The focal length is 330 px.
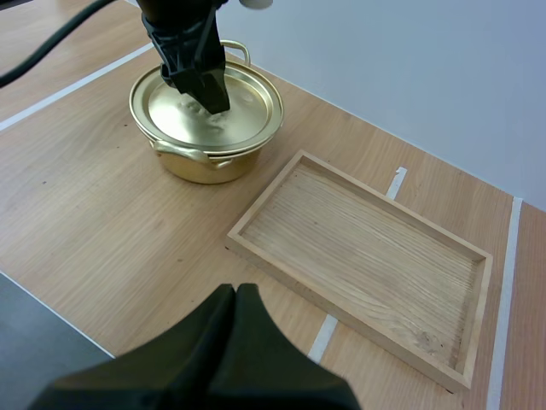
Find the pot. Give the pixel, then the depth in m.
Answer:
[200, 157], 0.314 m

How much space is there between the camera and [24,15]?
535 mm

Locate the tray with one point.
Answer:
(363, 248)

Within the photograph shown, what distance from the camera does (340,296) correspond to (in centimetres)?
33.8

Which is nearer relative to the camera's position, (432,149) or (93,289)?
(93,289)

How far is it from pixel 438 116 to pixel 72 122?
1.625 ft

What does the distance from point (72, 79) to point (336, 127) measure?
1.282 feet

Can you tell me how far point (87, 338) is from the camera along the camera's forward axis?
285 millimetres

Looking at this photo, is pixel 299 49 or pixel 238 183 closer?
pixel 238 183

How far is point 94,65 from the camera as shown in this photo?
0.495 metres

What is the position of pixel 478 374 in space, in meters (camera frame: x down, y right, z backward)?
(0.165, 0.201, -0.324)

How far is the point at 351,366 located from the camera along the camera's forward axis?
0.308 m

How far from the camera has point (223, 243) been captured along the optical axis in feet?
1.184

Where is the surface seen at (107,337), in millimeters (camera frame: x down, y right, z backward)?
(114, -147, -288)

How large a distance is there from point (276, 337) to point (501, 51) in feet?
1.465

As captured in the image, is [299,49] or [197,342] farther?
[299,49]

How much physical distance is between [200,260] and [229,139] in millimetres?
130

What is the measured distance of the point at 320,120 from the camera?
1.673 ft

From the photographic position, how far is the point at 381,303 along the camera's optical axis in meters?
0.341
